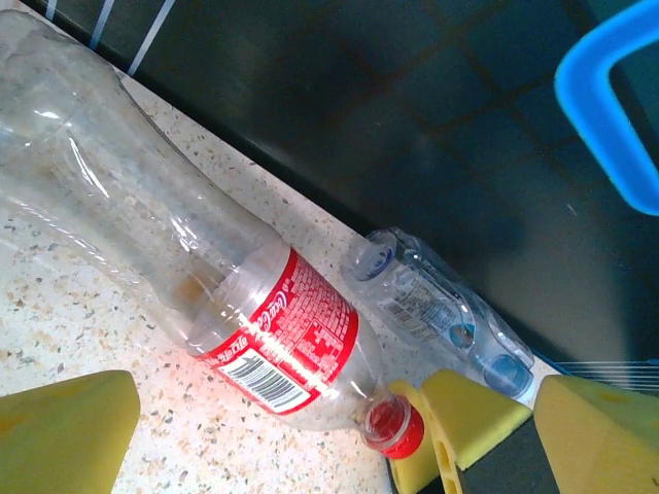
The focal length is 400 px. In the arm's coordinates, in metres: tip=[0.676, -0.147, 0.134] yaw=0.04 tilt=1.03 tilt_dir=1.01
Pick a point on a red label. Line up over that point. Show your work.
Red label: pixel (282, 359)
Spot straight below the gripper: (159, 383)
Offset right in the picture ≈ 0.024 m
Offset up in the picture ≈ 0.009 m
Picture right, in the arm's axes = (cos(yaw), sin(yaw)) = (cos(0.04), sin(0.04)) = (0.999, 0.040)
Picture up, in the arm's axes = (-sin(yaw), cos(yaw)) = (-0.040, 0.999)
Move = offset right × picture right + offset up × picture up = 0.024 × (0.999, 0.040) + 0.009 × (-0.040, 0.999) = (0.024, 0.010) m
Goal = tip + move = (0.676, -0.147) + (0.024, 0.010) = (0.700, -0.137) m
Length of the move = √(0.024² + 0.010²) = 0.026 m
Lined up before moving (within 0.02 m)? 0.026 ≥ 0.02, so no
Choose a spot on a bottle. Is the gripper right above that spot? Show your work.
Bottle: pixel (88, 167)
Spot straight below the gripper: (159, 383)
Offset right in the picture ≈ -0.048 m
Offset up in the picture ≈ 0.073 m
Picture right, in the arm's axes = (cos(yaw), sin(yaw)) = (cos(0.04), sin(0.04)) = (0.999, 0.040)
Picture up, in the arm's axes = (-sin(yaw), cos(yaw)) = (-0.040, 0.999)
Move = offset right × picture right + offset up × picture up = -0.048 × (0.999, 0.040) + 0.073 × (-0.040, 0.999) = (-0.051, 0.071) m
Goal = tip + move = (0.676, -0.147) + (-0.051, 0.071) = (0.625, -0.076) m
Length of the move = √((-0.051)² + 0.071²) = 0.087 m
Lined up (within 0.02 m)? 0.087 ≥ 0.02, so no
